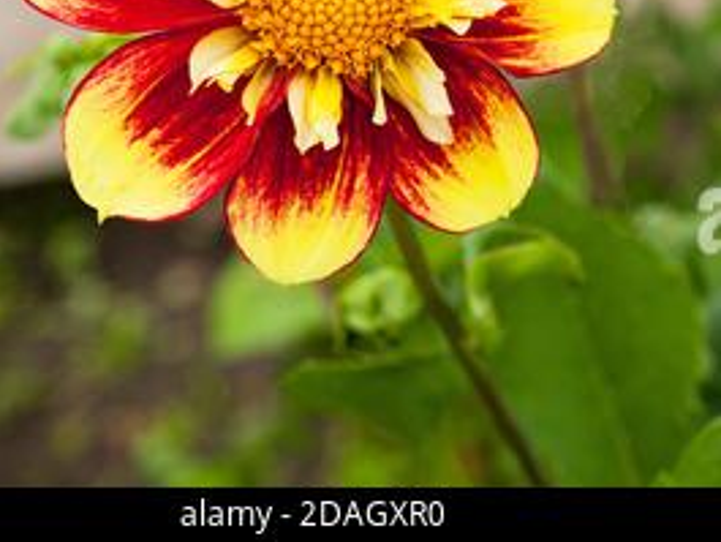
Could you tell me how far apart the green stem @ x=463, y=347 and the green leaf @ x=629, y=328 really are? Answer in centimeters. 10.3
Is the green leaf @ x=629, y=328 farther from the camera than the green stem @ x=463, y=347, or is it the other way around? green leaf
